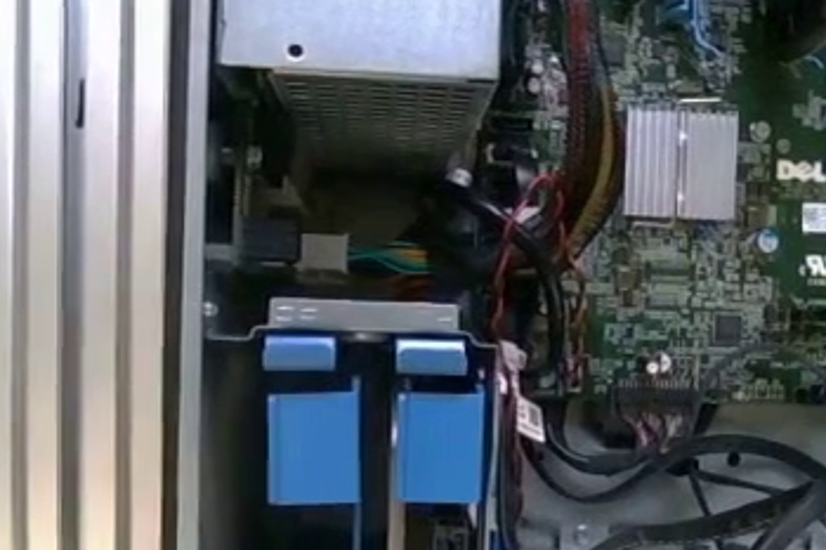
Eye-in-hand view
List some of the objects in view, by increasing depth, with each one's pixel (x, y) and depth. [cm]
1. black cable: [475, 201]; 28.1 cm
2. black cable: [600, 463]; 35.8 cm

